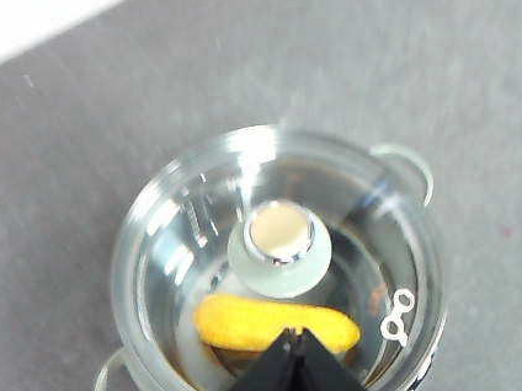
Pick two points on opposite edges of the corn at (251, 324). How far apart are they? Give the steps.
Physical size: about 13.6 cm
Opposite edges: (193, 317), (359, 339)
Size in pixels = sqrt((359 - 193)^2 + (339 - 317)^2) = 167 px
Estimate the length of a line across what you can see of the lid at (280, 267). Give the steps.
Physical size: about 23.9 cm
Opposite edges: (111, 276), (439, 260)
Size in pixels = sqrt((439 - 111)^2 + (276 - 260)^2) = 328 px
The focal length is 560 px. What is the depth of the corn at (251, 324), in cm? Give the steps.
Depth = focal length * physical size / size in pixels = 560 * 13.6 / 167 = 45.6 cm
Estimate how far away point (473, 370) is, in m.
0.517
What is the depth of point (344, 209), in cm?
49.1
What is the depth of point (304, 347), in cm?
11.7
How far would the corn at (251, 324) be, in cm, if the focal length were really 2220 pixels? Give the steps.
Depth = focal length * physical size / size in pixels = 2220 * 13.6 / 167 = 180.8 cm
